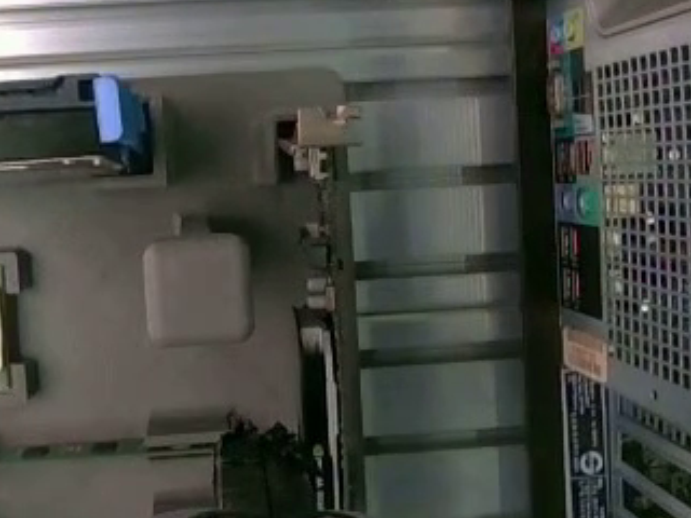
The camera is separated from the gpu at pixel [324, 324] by 30.6cm.
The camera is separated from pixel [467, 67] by 38.7cm.
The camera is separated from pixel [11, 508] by 36.2cm.
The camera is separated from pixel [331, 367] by 30.3cm.
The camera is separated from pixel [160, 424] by 36.3cm.
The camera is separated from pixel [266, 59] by 37.1cm.
